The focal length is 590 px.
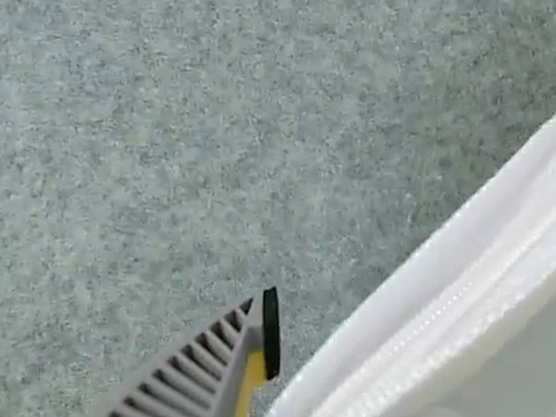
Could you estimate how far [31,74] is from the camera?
1.067ft

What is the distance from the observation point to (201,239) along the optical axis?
301 mm

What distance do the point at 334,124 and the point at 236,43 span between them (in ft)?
0.235

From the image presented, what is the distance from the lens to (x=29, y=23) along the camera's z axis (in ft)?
1.089

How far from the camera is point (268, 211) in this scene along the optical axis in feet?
0.995

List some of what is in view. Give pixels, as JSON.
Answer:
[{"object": "zip", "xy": [468, 298]}]

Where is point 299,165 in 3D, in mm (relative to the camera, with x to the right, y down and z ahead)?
(12, -23, 308)

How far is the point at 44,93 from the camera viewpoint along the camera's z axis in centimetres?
32.2

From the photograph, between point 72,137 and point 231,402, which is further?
point 72,137

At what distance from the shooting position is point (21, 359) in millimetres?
291

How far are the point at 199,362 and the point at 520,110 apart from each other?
0.263 meters

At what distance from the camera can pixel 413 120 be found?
0.311 m

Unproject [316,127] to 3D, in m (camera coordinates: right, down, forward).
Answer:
(0.021, -0.044, 0.313)

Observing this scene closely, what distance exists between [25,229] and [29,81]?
8.1 cm

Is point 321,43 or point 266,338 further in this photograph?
point 321,43

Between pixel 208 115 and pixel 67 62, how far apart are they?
0.083 meters

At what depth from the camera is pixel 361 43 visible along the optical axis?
32.2cm
